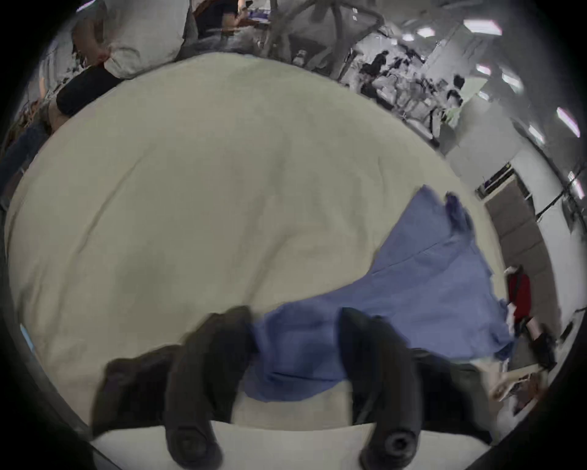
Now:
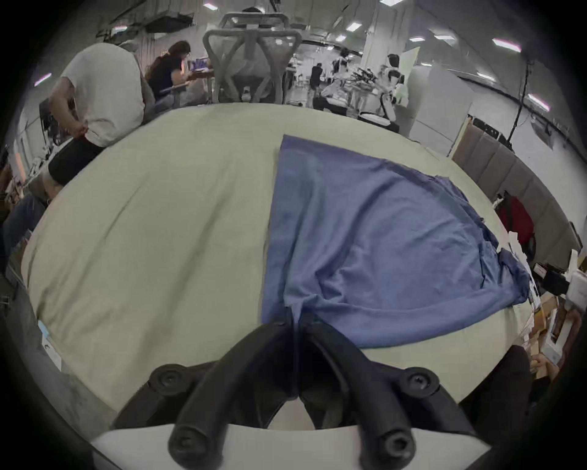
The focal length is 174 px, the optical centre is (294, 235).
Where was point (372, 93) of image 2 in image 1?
[424, 101]
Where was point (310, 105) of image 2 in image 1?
[357, 90]
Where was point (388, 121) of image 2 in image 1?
[431, 135]
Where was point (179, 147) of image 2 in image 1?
[210, 100]
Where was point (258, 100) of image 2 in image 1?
[312, 69]
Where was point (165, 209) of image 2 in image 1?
[171, 213]
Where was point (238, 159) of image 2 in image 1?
[291, 149]
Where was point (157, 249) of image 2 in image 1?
[156, 292]
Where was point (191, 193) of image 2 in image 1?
[215, 193]
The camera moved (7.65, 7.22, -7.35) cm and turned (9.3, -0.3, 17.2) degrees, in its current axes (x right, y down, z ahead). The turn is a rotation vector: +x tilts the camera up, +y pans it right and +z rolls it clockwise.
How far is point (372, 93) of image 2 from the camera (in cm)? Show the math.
Match in image 1: (424, 101)
Lens distortion: too large to triangulate
Estimated depth ≈ 227.1 cm
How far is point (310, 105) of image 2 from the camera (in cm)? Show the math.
Match in image 1: (357, 90)
Lens distortion: too large to triangulate
Estimated depth ≈ 309.6 cm
